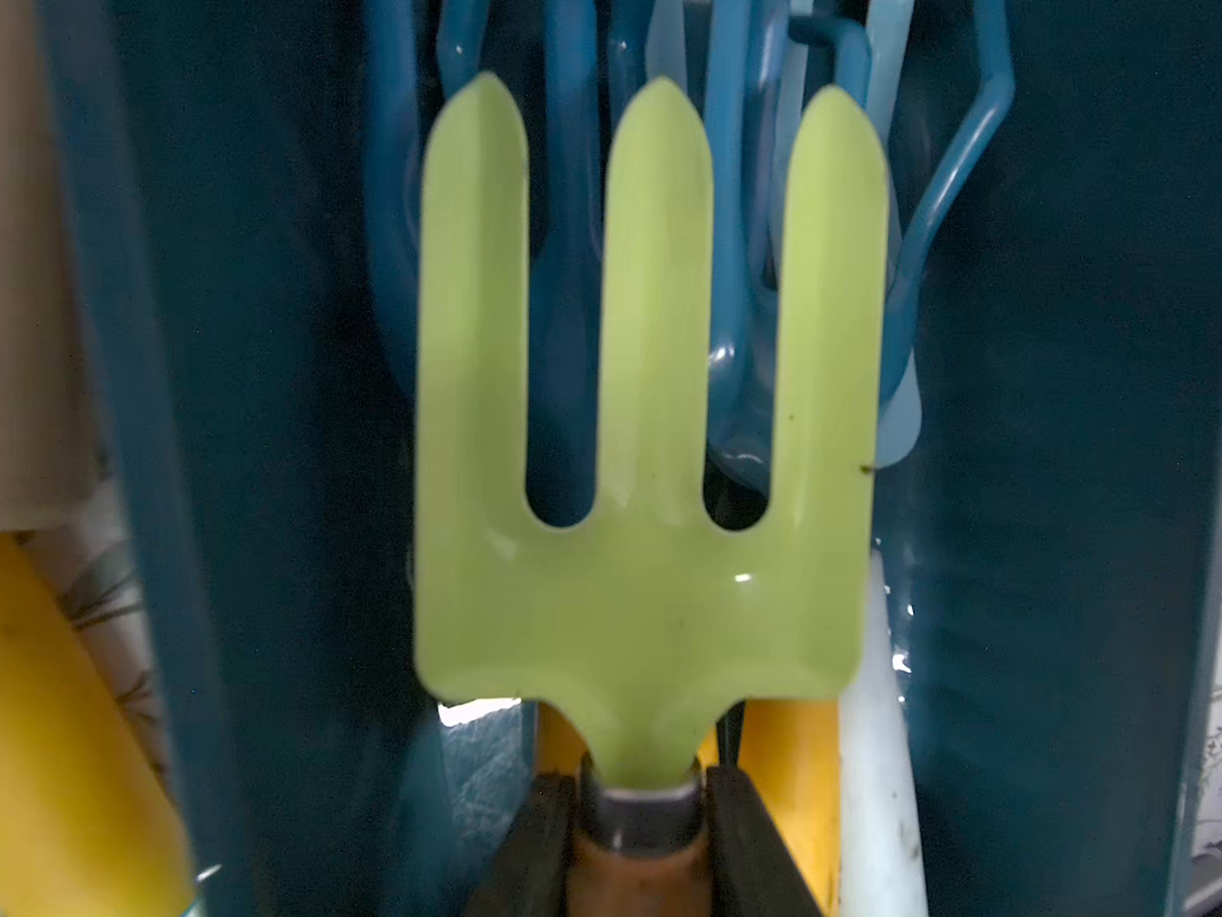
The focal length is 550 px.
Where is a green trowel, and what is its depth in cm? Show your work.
Position in the image: (639, 618)
Edge pixels: (631, 787), (660, 81)
Apparent span = √((660 − 631)² + (787 − 81)²) = 707 px
True span ≈ 9.7 cm
Depth = focal length × true span / apparent span = 550 × 9.7 / 707 = 7.5 cm
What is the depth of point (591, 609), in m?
0.079
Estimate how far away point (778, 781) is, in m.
0.110
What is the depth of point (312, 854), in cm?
8.0
